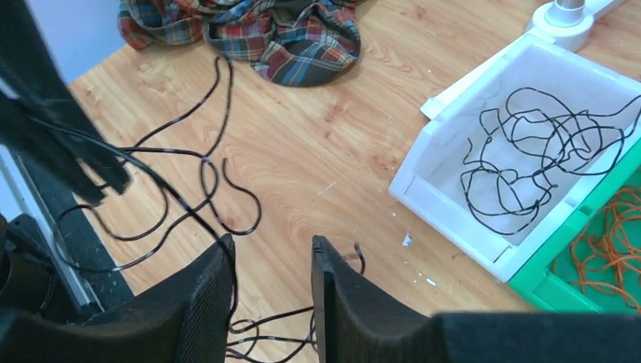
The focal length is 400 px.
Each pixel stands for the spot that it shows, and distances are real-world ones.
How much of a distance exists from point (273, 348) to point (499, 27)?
433mm

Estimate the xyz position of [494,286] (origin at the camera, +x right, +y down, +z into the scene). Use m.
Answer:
(0.145, 0.088, 0.343)

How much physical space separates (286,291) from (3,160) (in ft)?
1.371

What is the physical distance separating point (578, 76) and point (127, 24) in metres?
0.492

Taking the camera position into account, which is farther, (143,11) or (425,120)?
(143,11)

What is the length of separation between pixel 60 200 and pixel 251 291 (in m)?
0.269

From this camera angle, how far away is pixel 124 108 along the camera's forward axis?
1.644ft

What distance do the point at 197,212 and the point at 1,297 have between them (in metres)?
0.185

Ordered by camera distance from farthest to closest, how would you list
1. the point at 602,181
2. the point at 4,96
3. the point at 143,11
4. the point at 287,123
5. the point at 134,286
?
the point at 143,11
the point at 287,123
the point at 134,286
the point at 602,181
the point at 4,96

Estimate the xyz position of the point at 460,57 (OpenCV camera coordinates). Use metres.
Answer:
(0.158, -0.141, 0.472)

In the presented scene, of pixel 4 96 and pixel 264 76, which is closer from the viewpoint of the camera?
pixel 4 96

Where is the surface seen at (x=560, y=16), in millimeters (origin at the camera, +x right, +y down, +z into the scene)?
(244, -169, 432)

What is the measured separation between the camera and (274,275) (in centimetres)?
36.9

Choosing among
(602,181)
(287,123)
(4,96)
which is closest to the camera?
(4,96)

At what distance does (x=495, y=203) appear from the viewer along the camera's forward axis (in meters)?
0.374

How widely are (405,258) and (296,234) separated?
0.104 meters

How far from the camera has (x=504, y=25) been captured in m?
0.487

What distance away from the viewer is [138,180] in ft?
1.450

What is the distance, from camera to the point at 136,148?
0.462 m

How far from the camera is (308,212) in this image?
0.398 metres

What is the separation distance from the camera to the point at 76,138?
9.1 centimetres

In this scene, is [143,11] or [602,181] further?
[143,11]

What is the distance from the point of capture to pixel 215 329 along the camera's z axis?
0.097 meters
